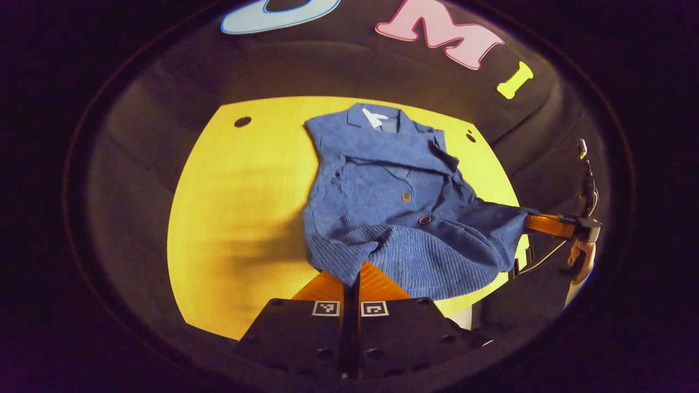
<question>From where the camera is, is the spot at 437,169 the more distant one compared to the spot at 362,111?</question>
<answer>No</answer>
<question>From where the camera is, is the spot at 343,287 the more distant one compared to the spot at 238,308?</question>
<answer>No</answer>
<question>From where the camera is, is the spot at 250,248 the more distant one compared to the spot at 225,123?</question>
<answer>No</answer>
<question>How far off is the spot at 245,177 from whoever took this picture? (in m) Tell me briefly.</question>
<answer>The spot at 245,177 lies at roughly 0.327 meters from the camera.</answer>
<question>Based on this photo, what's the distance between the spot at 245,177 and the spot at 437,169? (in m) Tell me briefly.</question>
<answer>From the spot at 245,177 to the spot at 437,169 it is 0.442 meters.</answer>
